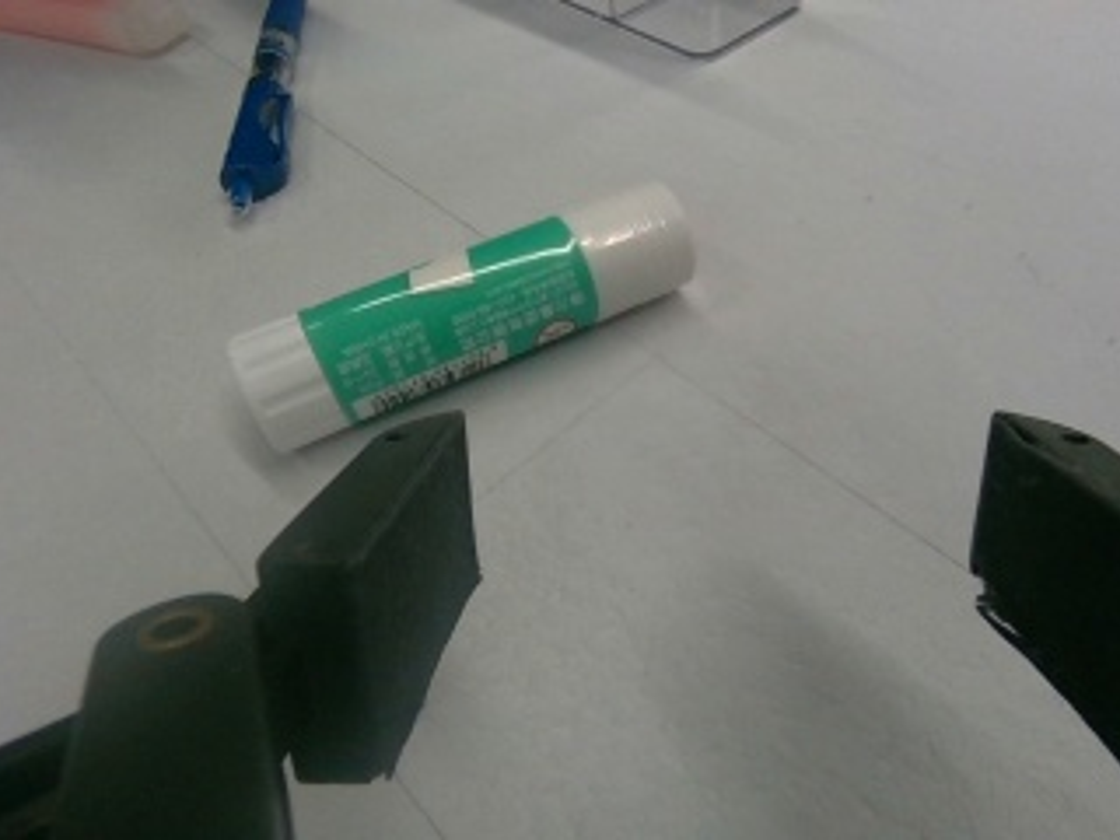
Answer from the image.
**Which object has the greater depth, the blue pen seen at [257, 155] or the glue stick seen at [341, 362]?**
blue pen

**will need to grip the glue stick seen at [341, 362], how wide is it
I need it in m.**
0.023

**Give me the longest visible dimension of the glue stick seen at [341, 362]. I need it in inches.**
3.7

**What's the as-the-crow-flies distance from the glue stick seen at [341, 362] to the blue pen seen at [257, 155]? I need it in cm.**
10.3

